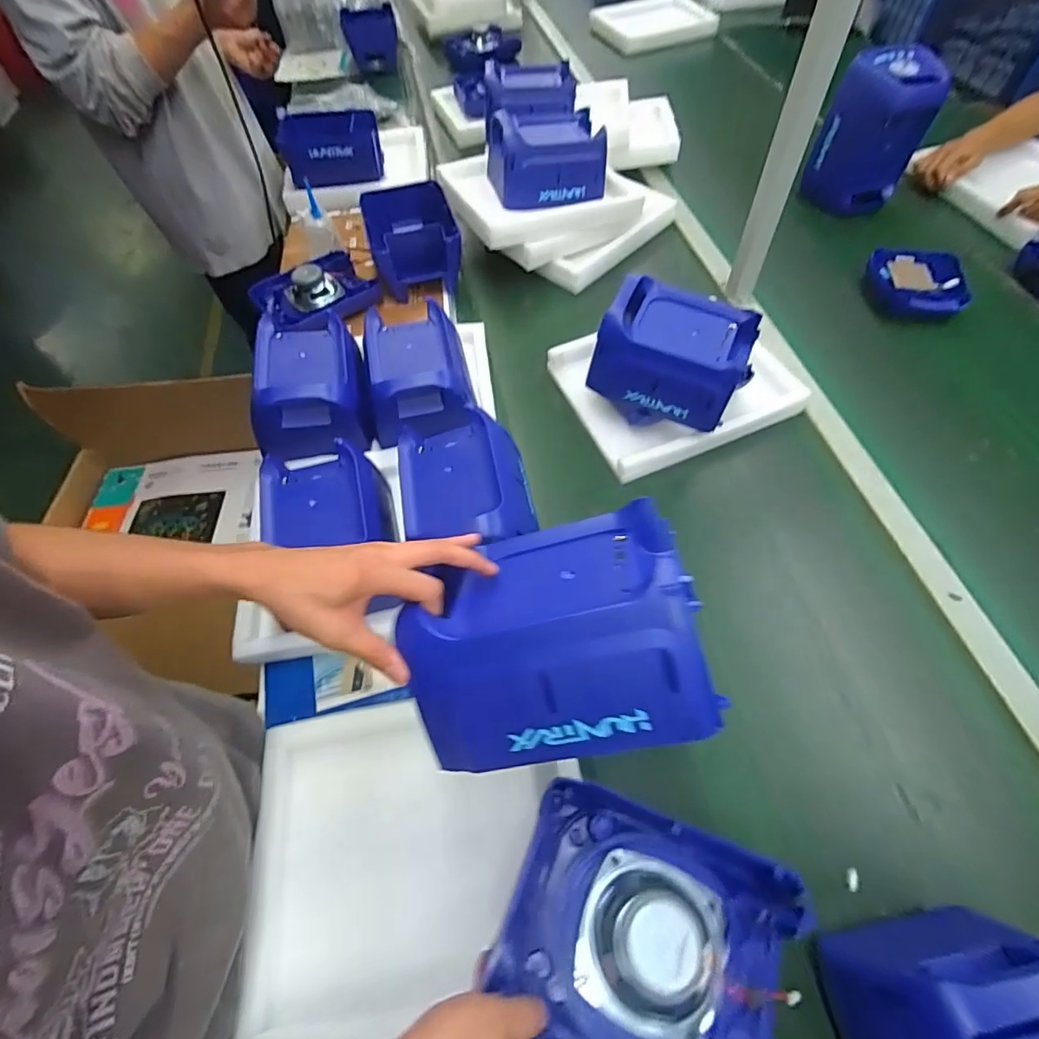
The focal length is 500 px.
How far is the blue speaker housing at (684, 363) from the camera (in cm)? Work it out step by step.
Edge pixels: (597, 331), (747, 382)
True size ~ 24.3 cm
Size in the image = sqrt((747 - 597)**2 + (382 - 331)**2) = 158 px
Depth = focal length * true size / size in the image = 500 * 24.3 / 158 = 76.9 cm
